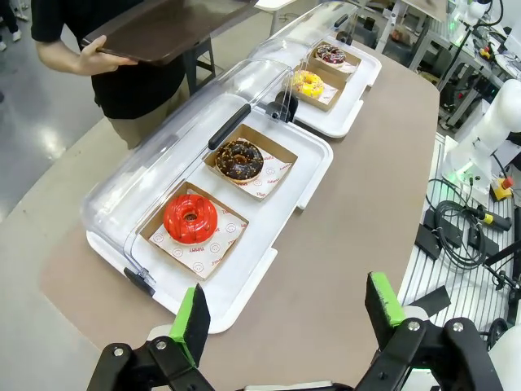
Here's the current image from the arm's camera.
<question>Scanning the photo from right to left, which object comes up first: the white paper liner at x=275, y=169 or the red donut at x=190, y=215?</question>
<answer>the white paper liner</answer>
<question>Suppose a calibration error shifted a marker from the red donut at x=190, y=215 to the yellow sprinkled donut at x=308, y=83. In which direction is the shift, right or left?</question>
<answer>right</answer>
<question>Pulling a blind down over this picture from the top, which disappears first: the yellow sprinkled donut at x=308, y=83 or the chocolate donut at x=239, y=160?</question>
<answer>the yellow sprinkled donut</answer>
